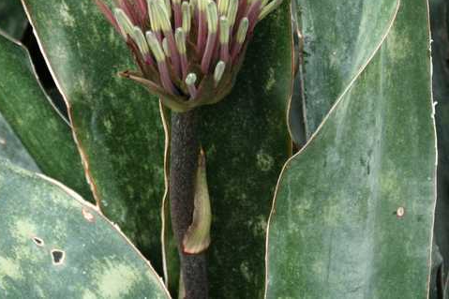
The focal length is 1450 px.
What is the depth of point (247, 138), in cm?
73.9
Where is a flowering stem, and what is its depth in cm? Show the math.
Pixel: (187, 198)
Opposite edges: (181, 113), (192, 297)
Size in pixels = √((192 − 181)² + (297 − 113)²) = 184 px
Physical size ≈ 8.6 cm
Distance from the camera = focal length × physical size ÷ size in pixels = 1450 × 8.6 ÷ 184 = 67.8 cm
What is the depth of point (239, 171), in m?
0.749
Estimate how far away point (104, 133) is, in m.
0.763
